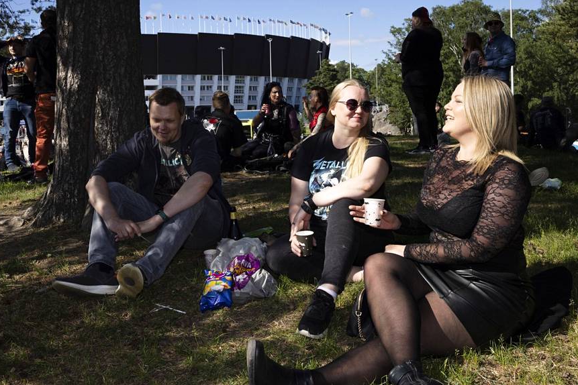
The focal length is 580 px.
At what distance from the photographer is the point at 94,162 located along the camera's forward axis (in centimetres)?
613

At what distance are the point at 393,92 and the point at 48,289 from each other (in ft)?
145

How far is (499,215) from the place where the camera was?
2.90 metres

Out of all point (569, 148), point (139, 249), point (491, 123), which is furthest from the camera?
point (569, 148)

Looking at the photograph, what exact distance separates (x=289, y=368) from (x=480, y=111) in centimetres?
166

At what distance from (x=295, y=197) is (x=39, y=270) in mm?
2446

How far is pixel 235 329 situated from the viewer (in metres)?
3.82

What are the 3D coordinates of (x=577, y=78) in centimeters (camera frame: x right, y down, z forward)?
(2102, -828, 4217)

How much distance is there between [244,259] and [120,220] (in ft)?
3.14

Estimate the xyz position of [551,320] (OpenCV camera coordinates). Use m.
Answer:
(1.49, 0.73, 3.27)

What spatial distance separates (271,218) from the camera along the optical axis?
6.41 m

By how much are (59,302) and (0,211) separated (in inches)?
148

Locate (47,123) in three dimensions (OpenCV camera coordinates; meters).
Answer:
(-3.64, -1.04, 8.73)

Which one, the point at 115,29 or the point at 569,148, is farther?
the point at 569,148

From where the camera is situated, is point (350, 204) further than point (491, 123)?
Yes

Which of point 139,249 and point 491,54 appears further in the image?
point 491,54

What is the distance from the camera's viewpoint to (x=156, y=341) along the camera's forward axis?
3697 millimetres

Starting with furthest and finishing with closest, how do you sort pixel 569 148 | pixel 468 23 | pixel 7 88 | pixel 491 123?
1. pixel 468 23
2. pixel 569 148
3. pixel 7 88
4. pixel 491 123

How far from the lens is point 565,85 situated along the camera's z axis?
46.6 meters

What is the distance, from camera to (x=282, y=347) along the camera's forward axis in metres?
3.53

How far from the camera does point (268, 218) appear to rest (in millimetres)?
6389

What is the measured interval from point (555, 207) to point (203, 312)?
430cm

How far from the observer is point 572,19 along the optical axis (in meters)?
30.9
